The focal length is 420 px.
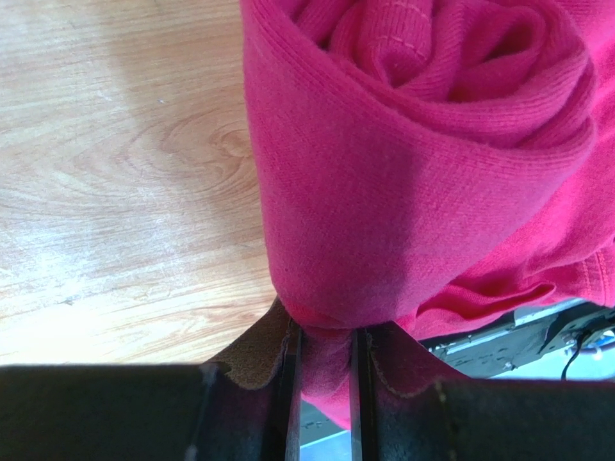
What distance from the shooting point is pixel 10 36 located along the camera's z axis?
82 mm

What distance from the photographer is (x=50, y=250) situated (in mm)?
125

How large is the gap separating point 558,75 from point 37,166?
0.120 meters

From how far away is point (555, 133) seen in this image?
0.271ft

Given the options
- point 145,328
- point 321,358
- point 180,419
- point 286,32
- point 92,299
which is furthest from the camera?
point 145,328

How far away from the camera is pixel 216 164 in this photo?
118mm

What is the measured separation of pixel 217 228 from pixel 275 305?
3.8 centimetres

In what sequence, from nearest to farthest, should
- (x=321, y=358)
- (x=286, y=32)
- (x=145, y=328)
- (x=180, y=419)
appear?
(x=180, y=419) → (x=286, y=32) → (x=321, y=358) → (x=145, y=328)

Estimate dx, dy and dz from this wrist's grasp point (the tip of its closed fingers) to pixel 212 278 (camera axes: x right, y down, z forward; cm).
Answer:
(-4.3, -0.3, 0.8)

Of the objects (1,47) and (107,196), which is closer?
(1,47)

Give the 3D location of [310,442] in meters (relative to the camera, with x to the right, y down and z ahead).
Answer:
(0.003, 0.181, 0.353)

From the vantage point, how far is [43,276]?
5.19 inches

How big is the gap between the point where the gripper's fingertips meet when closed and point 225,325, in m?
0.061

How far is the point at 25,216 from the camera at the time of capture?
113mm

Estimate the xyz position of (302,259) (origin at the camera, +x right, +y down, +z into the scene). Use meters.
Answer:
(-0.001, 0.007, 0.098)

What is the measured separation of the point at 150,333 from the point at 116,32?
0.400 feet

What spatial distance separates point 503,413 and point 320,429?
0.343 meters

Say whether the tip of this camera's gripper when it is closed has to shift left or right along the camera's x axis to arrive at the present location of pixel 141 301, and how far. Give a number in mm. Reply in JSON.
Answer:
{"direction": "left", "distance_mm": 69}

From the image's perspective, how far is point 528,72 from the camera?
0.088 meters

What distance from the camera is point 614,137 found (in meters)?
0.138

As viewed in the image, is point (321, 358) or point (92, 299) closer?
point (321, 358)

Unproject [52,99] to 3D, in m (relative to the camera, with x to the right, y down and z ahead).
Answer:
(-0.055, -0.028, 0.093)

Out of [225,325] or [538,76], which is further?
[225,325]

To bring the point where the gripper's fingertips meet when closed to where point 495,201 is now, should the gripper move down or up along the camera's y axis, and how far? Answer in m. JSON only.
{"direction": "up", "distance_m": 0.026}

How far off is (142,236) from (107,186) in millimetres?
22

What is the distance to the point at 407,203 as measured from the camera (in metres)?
0.081

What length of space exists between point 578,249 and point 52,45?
19.5cm
